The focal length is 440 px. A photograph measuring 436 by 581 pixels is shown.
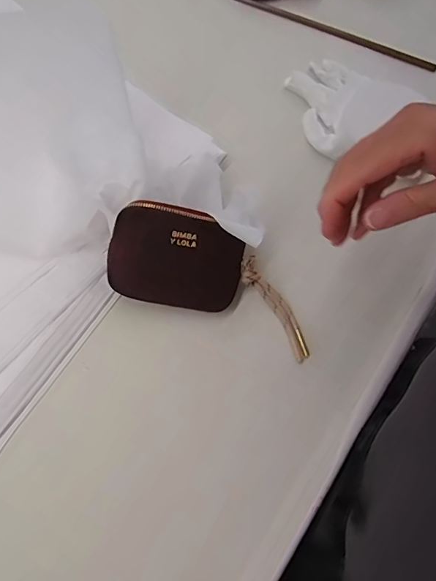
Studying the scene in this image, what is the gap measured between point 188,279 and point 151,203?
0.072m

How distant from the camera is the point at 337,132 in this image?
17.70 inches

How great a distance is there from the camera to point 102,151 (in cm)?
32.9

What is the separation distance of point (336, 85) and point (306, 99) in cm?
4.4

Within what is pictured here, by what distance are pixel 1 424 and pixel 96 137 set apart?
0.239 metres

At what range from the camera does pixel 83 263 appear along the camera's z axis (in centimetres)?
38.0

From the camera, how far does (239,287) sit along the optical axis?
39.2 centimetres

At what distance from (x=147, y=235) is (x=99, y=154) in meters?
0.070

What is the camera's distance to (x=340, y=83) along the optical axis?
48.0cm

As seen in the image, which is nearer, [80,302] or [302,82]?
[80,302]

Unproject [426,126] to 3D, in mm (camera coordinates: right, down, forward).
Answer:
(120, -94, 250)

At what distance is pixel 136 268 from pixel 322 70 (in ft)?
1.036

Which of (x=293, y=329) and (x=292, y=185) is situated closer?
(x=293, y=329)

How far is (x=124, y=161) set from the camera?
334 mm

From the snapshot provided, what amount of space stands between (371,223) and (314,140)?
210 millimetres

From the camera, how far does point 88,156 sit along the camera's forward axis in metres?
0.329

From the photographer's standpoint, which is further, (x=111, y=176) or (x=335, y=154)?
(x=335, y=154)

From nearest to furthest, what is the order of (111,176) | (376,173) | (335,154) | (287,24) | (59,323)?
(376,173) → (111,176) → (59,323) → (335,154) → (287,24)

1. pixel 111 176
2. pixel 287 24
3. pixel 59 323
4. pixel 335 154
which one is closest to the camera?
pixel 111 176

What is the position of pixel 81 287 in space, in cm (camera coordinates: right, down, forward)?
(-11.9, -0.3, 38.0)

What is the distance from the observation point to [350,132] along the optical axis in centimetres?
44.2

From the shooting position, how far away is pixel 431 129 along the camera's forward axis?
249 millimetres

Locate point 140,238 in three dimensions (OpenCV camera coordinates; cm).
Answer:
(-6.1, -4.1, 34.6)
